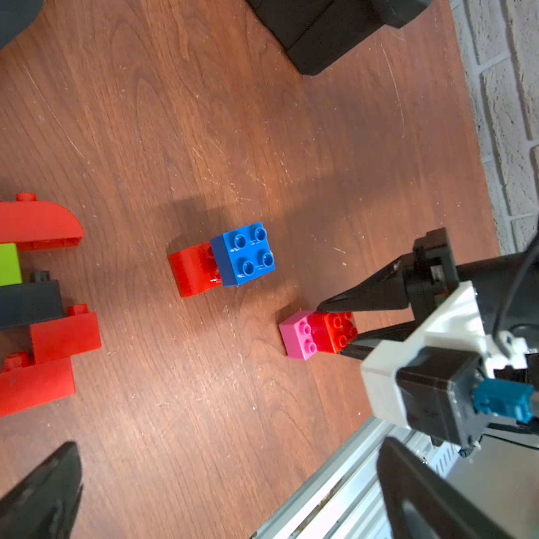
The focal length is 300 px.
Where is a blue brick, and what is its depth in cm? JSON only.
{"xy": [240, 248], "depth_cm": 18.4}
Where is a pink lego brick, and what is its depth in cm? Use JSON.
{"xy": [300, 345], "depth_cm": 26.1}
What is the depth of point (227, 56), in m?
0.27
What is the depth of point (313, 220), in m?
0.31
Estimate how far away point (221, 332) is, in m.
0.24
